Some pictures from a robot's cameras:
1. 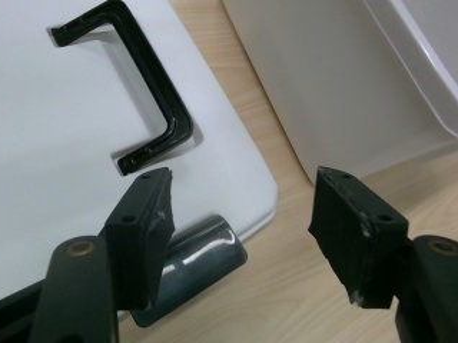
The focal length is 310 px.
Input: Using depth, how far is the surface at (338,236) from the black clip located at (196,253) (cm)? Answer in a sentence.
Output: From the surface at (338,236) to the black clip located at (196,253) it is 9.0 cm.
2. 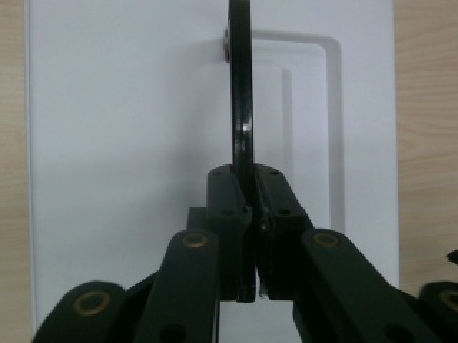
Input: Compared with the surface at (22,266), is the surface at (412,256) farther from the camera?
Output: Yes
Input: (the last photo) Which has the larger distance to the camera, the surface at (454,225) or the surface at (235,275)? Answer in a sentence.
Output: As for the surface at (454,225) and the surface at (235,275), the farther away is the surface at (454,225).
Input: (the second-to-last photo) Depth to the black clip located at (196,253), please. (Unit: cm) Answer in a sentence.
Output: The z-distance from the camera to the black clip located at (196,253) is 16.0 cm.
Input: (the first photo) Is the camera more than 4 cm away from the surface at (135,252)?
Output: Yes
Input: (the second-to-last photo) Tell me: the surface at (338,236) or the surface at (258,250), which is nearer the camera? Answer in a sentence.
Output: Measured from the camera, the closer of the surface at (338,236) and the surface at (258,250) is the surface at (338,236).
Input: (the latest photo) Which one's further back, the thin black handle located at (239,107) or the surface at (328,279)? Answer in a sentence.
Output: Seen from the camera, of the thin black handle located at (239,107) and the surface at (328,279) the further one is the thin black handle located at (239,107).
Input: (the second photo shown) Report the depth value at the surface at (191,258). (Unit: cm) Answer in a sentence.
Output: The estimated depth of the surface at (191,258) from the camera is 6.8 cm.
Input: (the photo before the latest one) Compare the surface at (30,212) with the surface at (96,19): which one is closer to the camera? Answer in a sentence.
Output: Out of the surface at (30,212) and the surface at (96,19), closest to the camera is the surface at (30,212).
